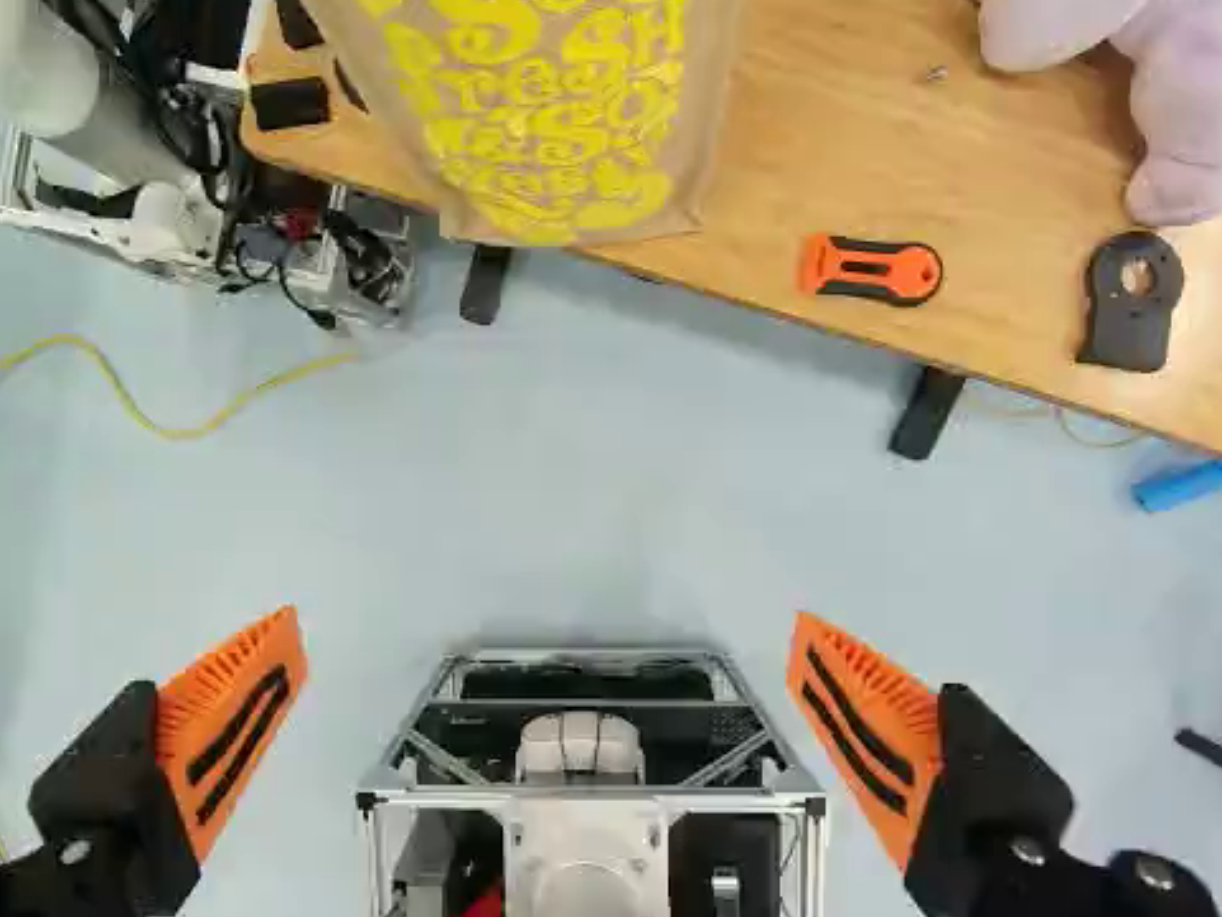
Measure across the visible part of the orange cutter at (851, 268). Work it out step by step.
Physical size ≈ 10.9 cm
Edge pixels: (801, 263), (940, 278)
Apparent size = √((940 - 801)² + (278 - 263)²) = 140 px
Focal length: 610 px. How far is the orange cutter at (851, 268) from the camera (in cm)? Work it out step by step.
Distance from the camera = focal length · physical size / apparent size = 610 · 10.9 / 140 = 47.5 cm
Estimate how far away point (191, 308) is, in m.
1.283
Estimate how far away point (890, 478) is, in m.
1.175
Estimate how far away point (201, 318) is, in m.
1.283
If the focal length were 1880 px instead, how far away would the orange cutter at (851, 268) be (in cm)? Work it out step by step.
Distance from the camera = focal length · physical size / apparent size = 1880 · 10.9 / 140 = 146.4 cm
